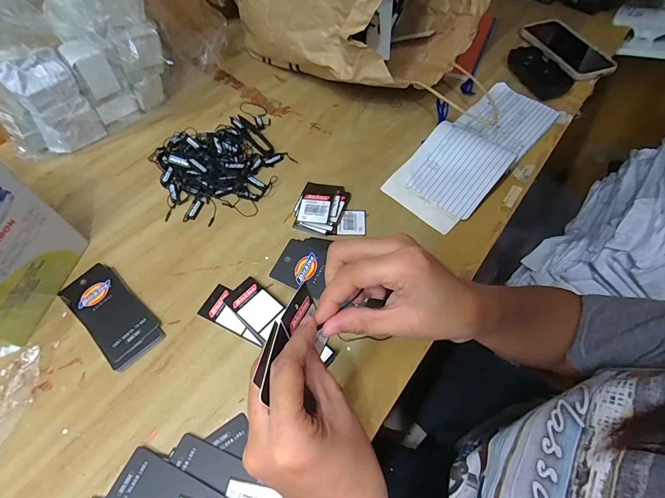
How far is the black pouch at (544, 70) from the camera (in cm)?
54.3
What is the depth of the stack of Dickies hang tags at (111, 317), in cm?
35.4
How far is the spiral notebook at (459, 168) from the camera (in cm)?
45.6
